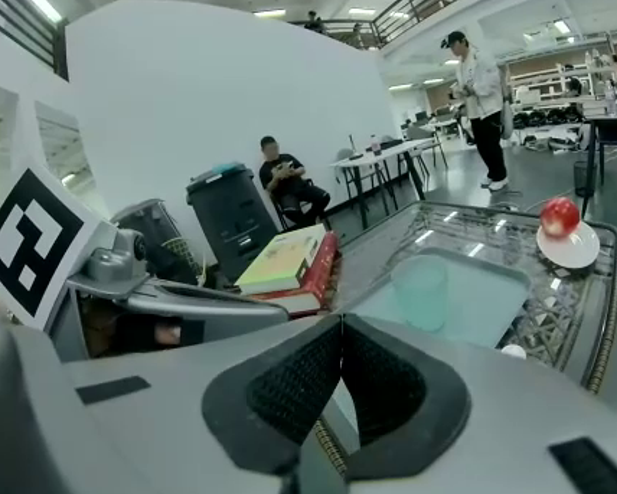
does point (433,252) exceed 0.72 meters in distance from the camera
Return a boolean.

False

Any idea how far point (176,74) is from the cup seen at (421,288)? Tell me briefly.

Roughly 2.91 meters in a straight line.

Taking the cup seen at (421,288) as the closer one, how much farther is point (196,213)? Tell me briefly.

The gap is 1.50 meters.

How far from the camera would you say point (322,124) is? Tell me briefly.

I'd say 2.56 meters.

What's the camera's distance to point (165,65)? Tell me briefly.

Roughly 1.70 meters.

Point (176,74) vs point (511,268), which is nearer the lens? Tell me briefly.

Point (511,268).

